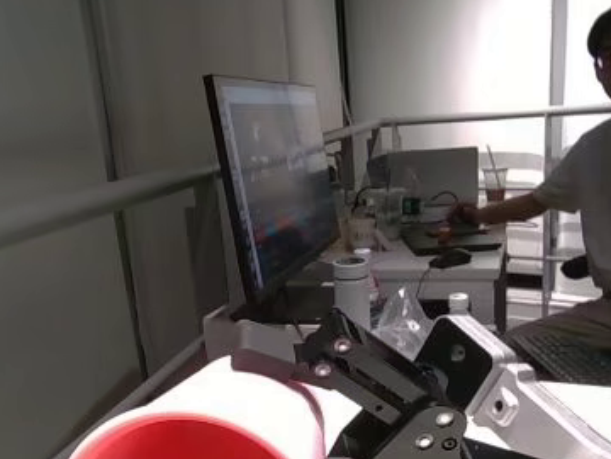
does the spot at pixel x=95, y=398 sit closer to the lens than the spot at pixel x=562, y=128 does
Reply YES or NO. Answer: YES
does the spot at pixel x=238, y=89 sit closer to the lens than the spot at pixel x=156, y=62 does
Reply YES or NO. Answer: YES
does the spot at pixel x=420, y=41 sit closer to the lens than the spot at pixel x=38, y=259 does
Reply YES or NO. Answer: NO
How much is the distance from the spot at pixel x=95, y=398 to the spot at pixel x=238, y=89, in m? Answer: Roughly 0.68 meters
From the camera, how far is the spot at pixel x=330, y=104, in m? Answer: Roughly 3.23 meters
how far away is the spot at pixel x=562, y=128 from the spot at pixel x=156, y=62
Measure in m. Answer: Roughly 2.14 meters
